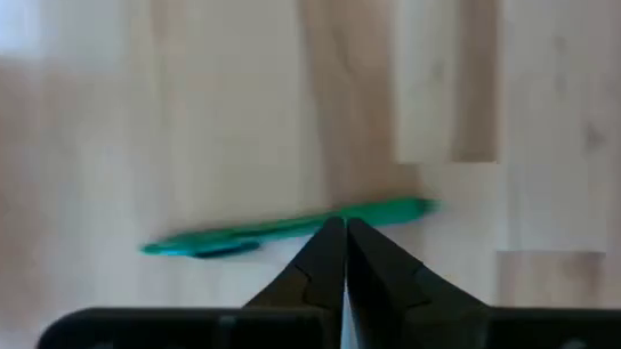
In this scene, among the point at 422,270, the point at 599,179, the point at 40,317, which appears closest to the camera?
the point at 422,270

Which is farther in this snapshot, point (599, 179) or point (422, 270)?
point (599, 179)

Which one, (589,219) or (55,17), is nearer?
(589,219)

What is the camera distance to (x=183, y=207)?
0.185 meters

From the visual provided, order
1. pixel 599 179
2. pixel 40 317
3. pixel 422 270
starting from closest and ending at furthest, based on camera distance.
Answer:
pixel 422 270, pixel 599 179, pixel 40 317

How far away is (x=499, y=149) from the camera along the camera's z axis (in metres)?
0.160

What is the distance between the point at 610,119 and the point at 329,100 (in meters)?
0.119

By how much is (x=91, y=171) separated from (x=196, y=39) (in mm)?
87

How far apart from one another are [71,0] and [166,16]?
0.168ft

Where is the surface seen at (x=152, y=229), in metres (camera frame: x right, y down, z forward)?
(-0.080, 0.028, 0.189)

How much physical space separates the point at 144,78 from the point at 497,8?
0.164 meters

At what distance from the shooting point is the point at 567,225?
0.159 metres

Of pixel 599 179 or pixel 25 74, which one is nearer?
pixel 599 179

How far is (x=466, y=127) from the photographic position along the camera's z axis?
0.161 m

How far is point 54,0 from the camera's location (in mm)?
184

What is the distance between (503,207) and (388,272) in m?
0.116

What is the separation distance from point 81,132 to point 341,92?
0.134m

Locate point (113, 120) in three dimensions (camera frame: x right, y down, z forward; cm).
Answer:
(-9.9, -2.7, 18.6)

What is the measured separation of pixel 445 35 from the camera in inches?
6.23

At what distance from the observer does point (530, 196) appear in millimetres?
160

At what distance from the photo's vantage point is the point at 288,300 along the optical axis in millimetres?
61

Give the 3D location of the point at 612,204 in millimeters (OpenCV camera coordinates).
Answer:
(130, 13, 155)

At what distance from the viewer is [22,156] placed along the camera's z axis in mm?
196
